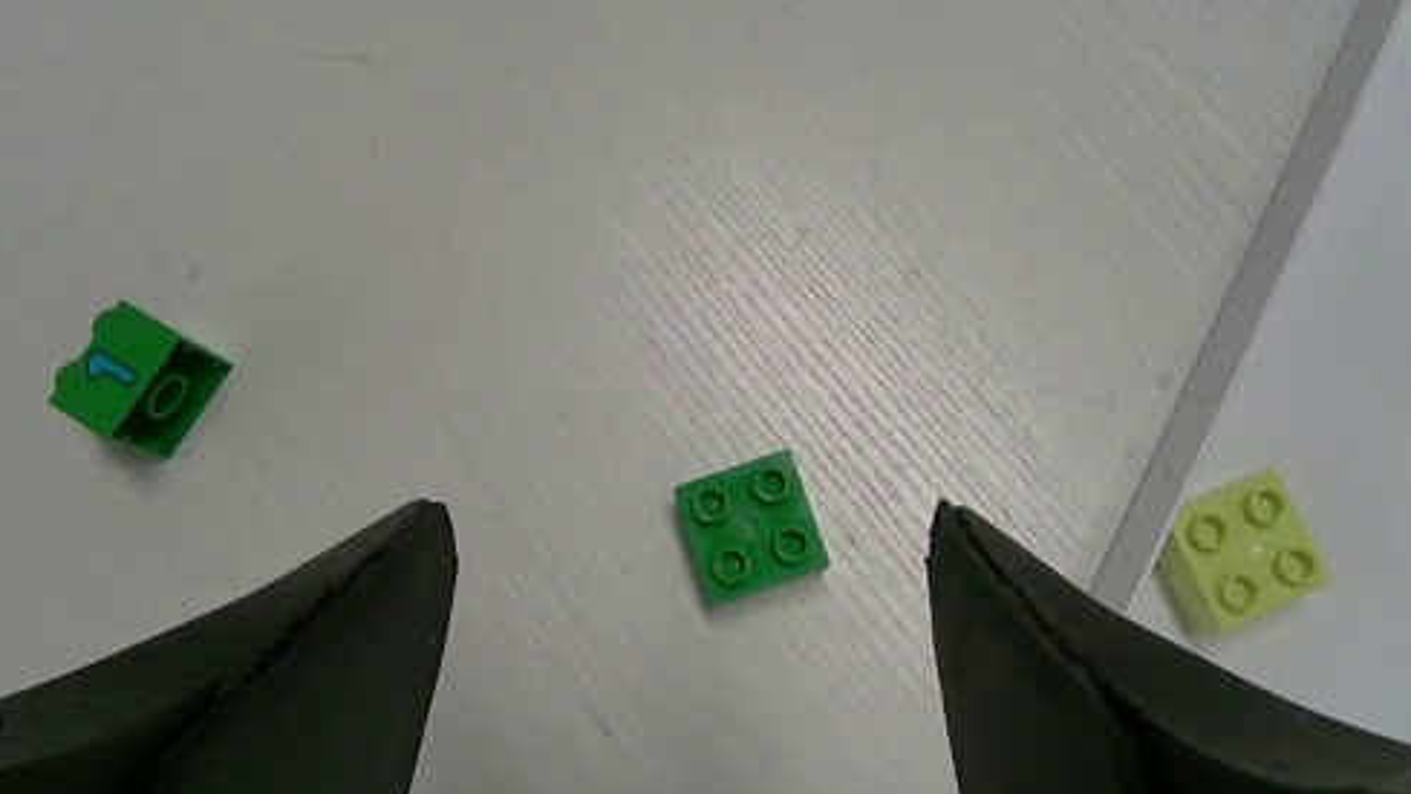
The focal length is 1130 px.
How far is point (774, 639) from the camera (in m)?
0.296
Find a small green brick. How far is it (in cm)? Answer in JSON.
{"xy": [745, 518], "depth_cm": 28.4}
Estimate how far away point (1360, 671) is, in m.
0.292
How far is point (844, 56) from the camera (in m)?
0.331
